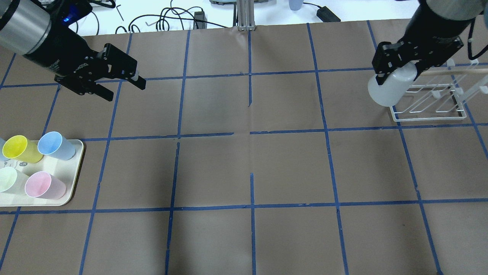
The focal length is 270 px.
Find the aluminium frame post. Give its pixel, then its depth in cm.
(245, 8), 96.8 cm
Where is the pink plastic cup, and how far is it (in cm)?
(40, 184), 81.1 cm
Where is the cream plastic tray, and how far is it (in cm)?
(68, 170), 86.3 cm
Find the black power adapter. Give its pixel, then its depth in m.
(200, 15), 1.219 m
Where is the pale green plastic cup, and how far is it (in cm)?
(13, 180), 78.2 cm
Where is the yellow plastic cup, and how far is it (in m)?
(18, 146), 0.853 m
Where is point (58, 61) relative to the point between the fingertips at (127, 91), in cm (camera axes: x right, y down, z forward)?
-4.7, -2.3, -13.3
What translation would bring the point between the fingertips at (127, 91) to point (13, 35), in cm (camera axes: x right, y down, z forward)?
-7.3, -4.4, -18.1
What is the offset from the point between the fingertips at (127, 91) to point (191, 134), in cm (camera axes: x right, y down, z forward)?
5.8, 8.3, 35.7
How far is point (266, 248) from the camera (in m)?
0.736
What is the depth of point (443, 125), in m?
0.863
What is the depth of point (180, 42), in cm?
106.1
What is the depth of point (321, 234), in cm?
74.3
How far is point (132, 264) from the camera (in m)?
0.740
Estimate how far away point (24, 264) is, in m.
0.753
